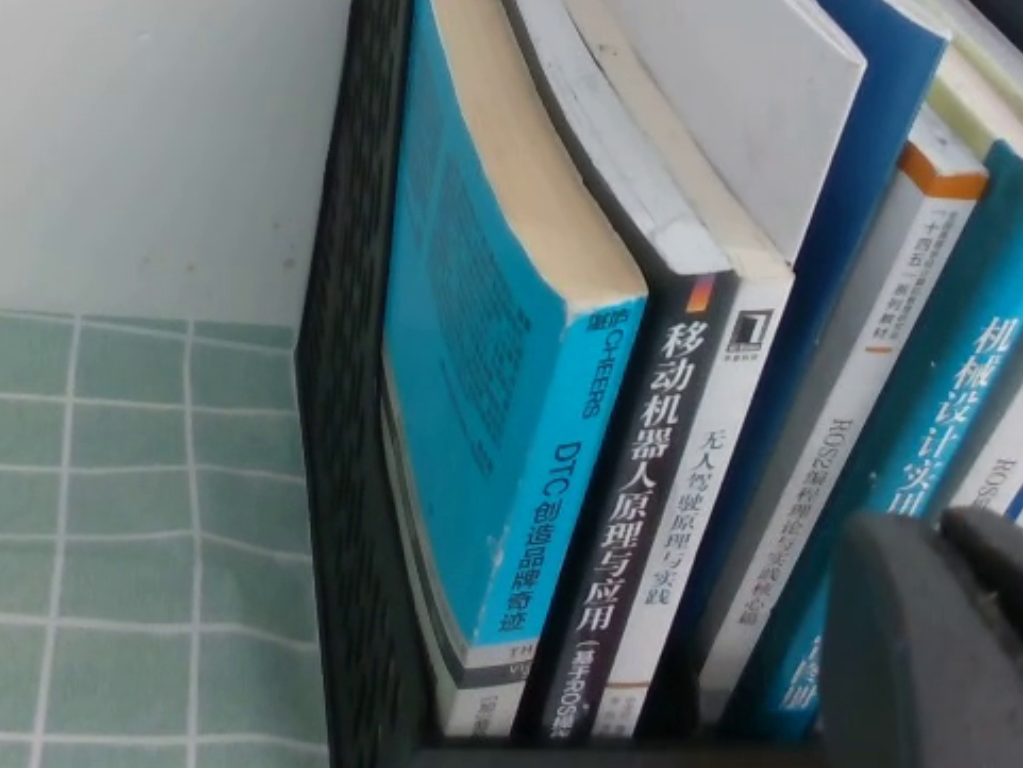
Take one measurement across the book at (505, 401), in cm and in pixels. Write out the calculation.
Actual span ≈ 17.8 cm
Edge pixels: (475, 735), (535, 89)
Apparent span = √((535 − 475)² + (735 − 89)²) = 649 px
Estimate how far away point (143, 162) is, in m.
0.569
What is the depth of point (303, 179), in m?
0.592
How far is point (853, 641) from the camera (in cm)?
10.8
